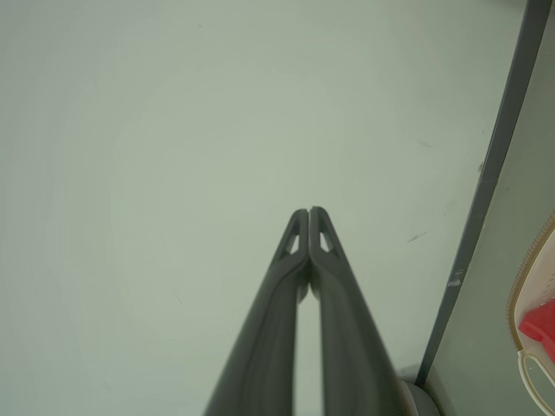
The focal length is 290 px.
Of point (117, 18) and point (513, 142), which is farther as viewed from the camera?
point (513, 142)

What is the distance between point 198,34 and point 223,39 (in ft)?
0.126

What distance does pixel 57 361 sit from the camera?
69.9 cm

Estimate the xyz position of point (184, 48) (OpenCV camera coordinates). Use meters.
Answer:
(-0.144, -0.249, 0.447)

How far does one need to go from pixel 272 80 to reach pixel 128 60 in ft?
0.737

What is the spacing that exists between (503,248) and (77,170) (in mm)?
854

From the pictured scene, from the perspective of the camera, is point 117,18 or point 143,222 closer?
point 117,18

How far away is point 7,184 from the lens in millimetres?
508

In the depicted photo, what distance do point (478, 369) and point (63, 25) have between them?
1.125 metres

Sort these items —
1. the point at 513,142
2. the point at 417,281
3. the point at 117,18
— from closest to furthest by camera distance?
the point at 117,18 < the point at 513,142 < the point at 417,281

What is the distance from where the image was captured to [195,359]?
74.3 centimetres

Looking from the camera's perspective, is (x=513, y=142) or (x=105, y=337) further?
(x=105, y=337)

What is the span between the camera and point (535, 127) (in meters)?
0.470

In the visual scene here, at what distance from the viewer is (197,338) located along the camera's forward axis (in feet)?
2.341

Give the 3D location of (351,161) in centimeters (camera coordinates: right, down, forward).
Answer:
(15.1, -9.6, 57.3)

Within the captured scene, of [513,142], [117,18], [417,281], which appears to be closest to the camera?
[117,18]

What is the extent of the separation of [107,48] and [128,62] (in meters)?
0.032

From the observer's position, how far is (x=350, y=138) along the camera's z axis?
0.551 meters

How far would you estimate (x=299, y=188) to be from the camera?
57.5 centimetres

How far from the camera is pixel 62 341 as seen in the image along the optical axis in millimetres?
675

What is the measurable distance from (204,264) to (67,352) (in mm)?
417

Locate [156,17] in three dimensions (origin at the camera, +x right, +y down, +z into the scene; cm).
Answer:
(-17.9, -28.2, 42.2)

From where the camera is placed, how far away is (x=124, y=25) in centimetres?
42.4
